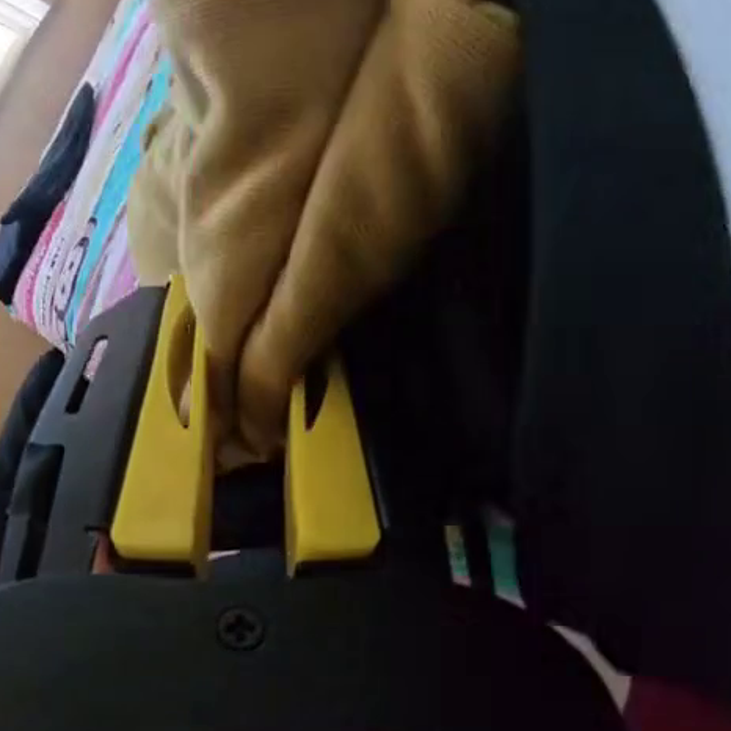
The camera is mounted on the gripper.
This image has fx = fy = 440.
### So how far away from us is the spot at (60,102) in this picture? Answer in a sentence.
The spot at (60,102) has a depth from the camera of 148.7 centimeters.

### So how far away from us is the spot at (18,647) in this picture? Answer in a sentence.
By my estimate, the spot at (18,647) is 3.7 centimeters from the camera.

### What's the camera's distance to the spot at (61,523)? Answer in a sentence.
The spot at (61,523) has a depth from the camera of 5.6 centimeters.

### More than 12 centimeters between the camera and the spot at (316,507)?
No

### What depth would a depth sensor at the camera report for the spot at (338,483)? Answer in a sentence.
From where the picture was taken, the spot at (338,483) is about 7.3 centimeters away.

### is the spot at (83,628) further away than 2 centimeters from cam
Yes

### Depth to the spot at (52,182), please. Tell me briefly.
The spot at (52,182) sits 83.0 centimeters from the camera.

